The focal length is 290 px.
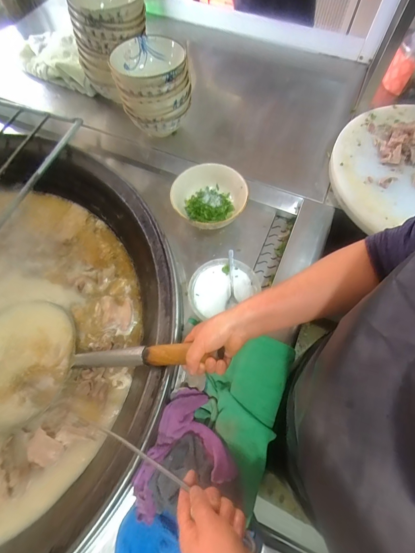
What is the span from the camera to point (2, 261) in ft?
2.172

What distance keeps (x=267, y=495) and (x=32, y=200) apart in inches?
46.99

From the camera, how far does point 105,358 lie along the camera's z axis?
1.791ft

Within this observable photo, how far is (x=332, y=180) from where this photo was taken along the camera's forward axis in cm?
62.6

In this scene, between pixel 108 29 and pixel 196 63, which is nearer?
pixel 108 29

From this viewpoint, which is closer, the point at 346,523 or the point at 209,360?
the point at 346,523

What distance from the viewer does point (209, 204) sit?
0.661 meters

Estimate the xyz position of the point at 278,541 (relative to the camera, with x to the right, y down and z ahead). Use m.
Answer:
(0.147, 0.550, 0.620)

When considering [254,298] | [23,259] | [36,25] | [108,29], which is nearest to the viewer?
[254,298]

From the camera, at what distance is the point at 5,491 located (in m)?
0.505

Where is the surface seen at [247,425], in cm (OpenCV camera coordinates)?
(6.5, 24.3, 48.6)

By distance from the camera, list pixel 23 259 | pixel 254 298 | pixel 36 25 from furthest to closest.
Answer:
pixel 36 25, pixel 23 259, pixel 254 298

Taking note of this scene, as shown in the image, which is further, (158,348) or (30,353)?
(30,353)

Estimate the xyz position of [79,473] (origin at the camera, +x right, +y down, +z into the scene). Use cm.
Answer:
(-22.4, 34.4, 52.2)

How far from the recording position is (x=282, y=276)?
60.3 centimetres

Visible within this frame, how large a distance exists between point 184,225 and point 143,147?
0.230 metres

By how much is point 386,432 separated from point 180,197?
1.853 feet

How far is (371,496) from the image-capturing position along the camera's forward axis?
200 millimetres

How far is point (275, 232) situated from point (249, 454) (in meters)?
0.444

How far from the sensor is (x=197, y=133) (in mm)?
759

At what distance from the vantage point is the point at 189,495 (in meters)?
0.386

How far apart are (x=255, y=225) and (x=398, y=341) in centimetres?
49.6

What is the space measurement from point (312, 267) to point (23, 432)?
0.585 m
